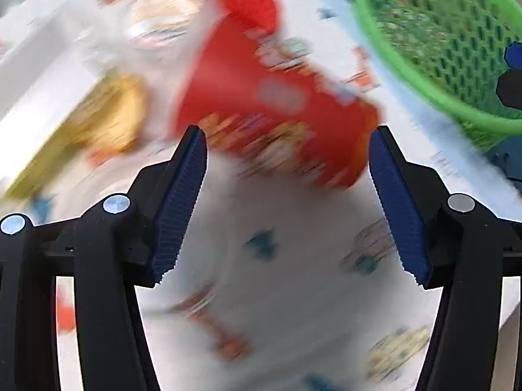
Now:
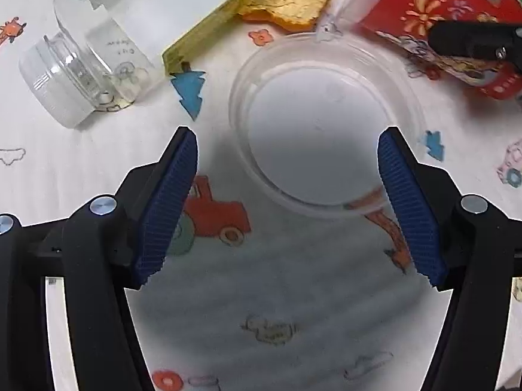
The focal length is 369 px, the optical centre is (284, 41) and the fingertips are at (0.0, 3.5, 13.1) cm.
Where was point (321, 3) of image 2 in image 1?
[138, 124]
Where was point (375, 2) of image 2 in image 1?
[175, 123]
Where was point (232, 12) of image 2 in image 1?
[64, 143]
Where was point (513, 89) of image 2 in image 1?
[349, 180]
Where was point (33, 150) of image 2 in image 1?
out of view
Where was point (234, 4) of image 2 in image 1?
[60, 138]
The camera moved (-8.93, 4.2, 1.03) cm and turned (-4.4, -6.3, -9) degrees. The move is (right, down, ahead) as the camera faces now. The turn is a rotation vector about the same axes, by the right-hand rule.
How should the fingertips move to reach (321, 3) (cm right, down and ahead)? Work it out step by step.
Same point in image 1: (138, 124)
Lens distortion: too large to triangulate
Depth by eye ≈ 19.8 cm
Right of the camera = (x − centre x) × depth ÷ focal length = (321 − 284) × 19.8 ÷ 369 = 2.0 cm
Down from the camera = (y − centre y) × depth ÷ focal length = (3 − 41) × 19.8 ÷ 369 = -2.0 cm
Offset = (right, down, depth) − fingertips = (2.0, -2.0, 19.8) − (0.0, 3.5, 13.1) = (2.0, -5.5, 6.7) cm
Would closing now pinch that exact spot? no
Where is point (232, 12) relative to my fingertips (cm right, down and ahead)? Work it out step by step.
Same point in image 1: (64, 143)
Lens distortion: too large to triangulate
Depth by eye ≈ 18.8 cm
Right of the camera = (x − centre x) × depth ÷ focal length = (232 − 284) × 18.8 ÷ 369 = -2.6 cm
Down from the camera = (y − centre y) × depth ÷ focal length = (12 − 41) × 18.8 ÷ 369 = -1.5 cm
Offset = (right, down, depth) − fingertips = (-2.6, -1.5, 18.8) − (0.0, 3.5, 13.1) = (-2.6, -5.0, 5.7) cm
Would closing now pinch that exact spot? no
